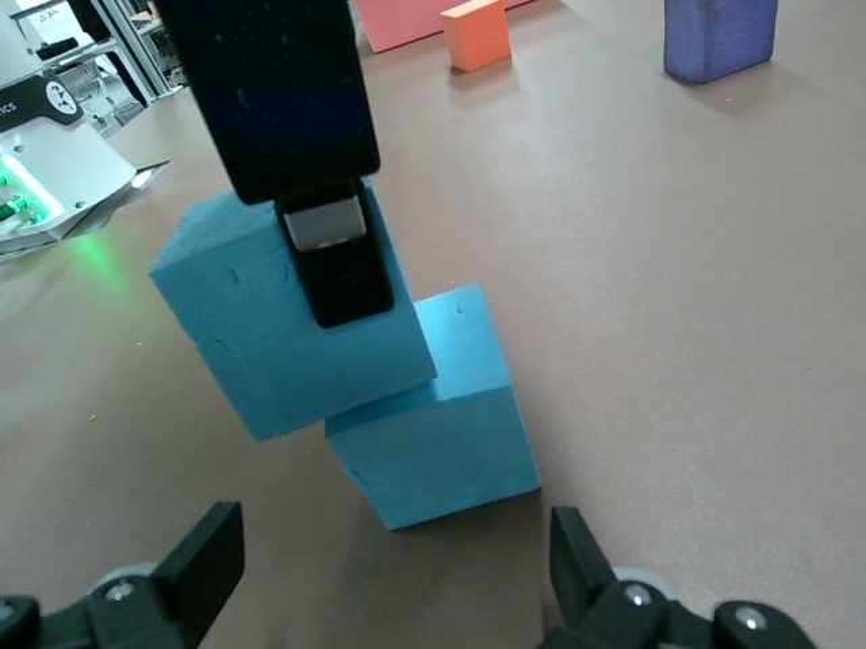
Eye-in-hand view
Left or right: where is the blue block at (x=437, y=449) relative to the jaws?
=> right
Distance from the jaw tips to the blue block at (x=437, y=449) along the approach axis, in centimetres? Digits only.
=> 1.6
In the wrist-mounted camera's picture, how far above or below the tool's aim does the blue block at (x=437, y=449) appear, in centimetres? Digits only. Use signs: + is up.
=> 1.6
